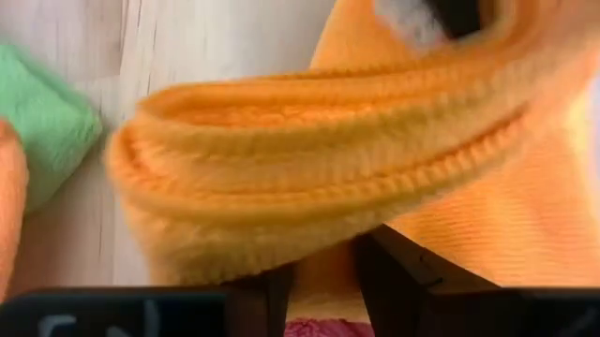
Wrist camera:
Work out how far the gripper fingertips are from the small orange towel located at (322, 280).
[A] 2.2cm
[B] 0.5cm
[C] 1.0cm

[A]

